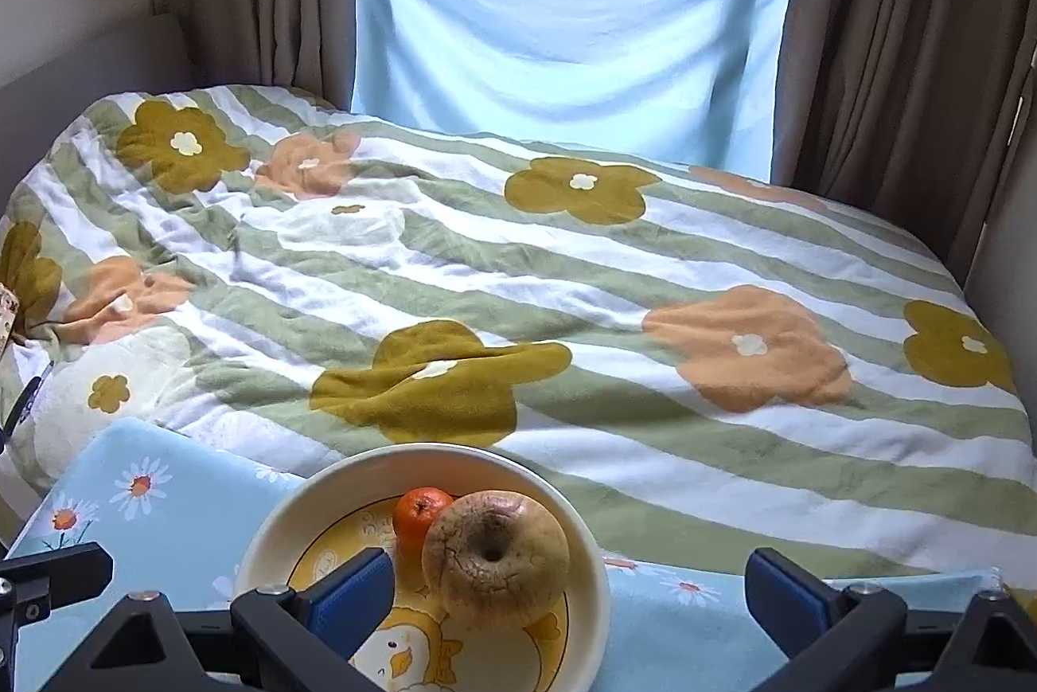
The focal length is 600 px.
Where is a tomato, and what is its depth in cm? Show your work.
Position in the image: (419, 509)
Edge pixels: (397, 541), (434, 487)
Span in the image = sqrt((434 - 397)**2 + (541 - 487)**2) = 65 px
Physical span ~ 3.7 cm
Distance from the camera = focal length * physical span / span in the image = 600 * 3.7 / 65 = 34.2 cm
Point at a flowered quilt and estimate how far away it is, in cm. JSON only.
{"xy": [723, 361], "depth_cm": 73.6}
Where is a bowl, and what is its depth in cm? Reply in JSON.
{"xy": [445, 670], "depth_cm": 28.4}
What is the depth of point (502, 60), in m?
1.304
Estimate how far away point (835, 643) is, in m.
0.073
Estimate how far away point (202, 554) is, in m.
0.321
